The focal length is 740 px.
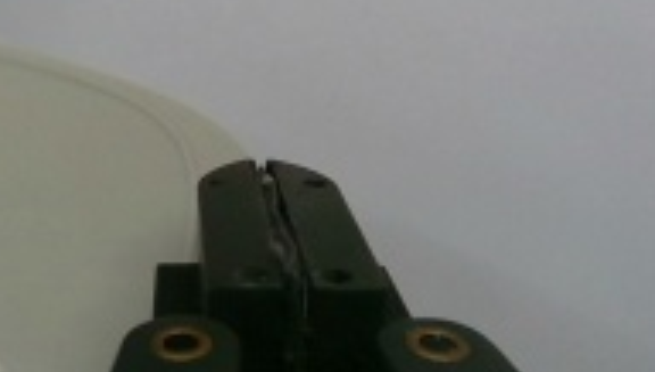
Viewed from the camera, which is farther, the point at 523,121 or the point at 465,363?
the point at 523,121

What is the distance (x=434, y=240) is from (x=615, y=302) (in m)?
0.06

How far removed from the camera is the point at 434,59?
308 millimetres

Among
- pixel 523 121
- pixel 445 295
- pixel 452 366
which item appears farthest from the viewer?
pixel 523 121

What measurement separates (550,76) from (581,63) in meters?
0.01

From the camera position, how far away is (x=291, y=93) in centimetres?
29.4

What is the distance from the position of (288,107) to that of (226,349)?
22.4cm

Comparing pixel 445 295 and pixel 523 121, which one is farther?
pixel 523 121

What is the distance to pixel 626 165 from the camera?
0.28 meters

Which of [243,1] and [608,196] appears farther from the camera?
[243,1]

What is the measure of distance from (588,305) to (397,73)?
4.44 inches

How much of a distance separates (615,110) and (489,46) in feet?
0.17

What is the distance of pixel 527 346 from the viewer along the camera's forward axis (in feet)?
0.77

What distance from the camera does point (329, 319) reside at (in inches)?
3.16

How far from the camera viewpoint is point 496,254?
0.25 m

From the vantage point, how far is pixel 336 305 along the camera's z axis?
0.263 ft

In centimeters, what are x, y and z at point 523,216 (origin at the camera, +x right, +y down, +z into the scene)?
(6.4, 1.0, 26.3)

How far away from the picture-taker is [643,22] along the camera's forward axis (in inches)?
12.71

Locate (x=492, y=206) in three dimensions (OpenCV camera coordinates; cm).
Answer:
(5.4, 0.7, 26.5)

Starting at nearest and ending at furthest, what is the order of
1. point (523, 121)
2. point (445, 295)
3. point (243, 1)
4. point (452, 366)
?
1. point (452, 366)
2. point (445, 295)
3. point (523, 121)
4. point (243, 1)

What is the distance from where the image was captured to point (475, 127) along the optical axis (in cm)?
28.6

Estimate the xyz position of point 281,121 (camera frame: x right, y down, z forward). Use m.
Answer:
(-0.018, -0.025, 0.285)

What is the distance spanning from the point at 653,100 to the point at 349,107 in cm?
11.0
